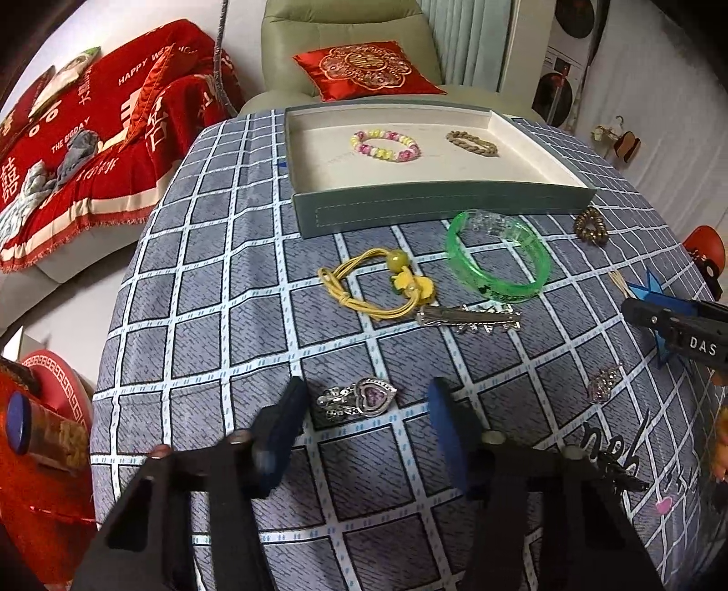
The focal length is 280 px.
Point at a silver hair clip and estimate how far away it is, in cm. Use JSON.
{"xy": [468, 315], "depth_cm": 14.5}
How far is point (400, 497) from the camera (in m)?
0.099
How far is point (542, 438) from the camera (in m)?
0.111
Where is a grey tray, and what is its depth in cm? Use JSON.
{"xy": [410, 209], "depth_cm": 17.7}
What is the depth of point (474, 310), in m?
0.152
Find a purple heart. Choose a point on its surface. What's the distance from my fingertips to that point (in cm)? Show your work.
Where the fingertips would meet: at (366, 384), depth ≈ 13.1 cm
Purple heart: at (360, 400), depth ≈ 12.2 cm
Forward = object depth − fingertip depth = 12.2 − 13.1 = -0.9 cm
Right of the fingertips ≈ -0.3 cm
Down from the fingertips ≈ 0.6 cm
Straight-line distance = √(forward² + right² + down²) = √((-0.9)² + (-0.3)² + 0.6²) = 1.1 cm
